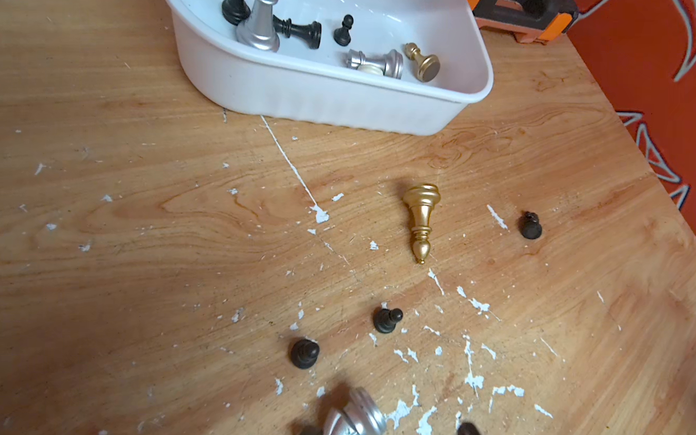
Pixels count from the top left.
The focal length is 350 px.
The z-distance from the camera to the wooden table at (94, 263) is 195 mm.
Between the point at (132, 174) and the point at (466, 264), the one that lies farther from the camera is the point at (466, 264).
From the lens, the point at (74, 228) is about 199 mm away.
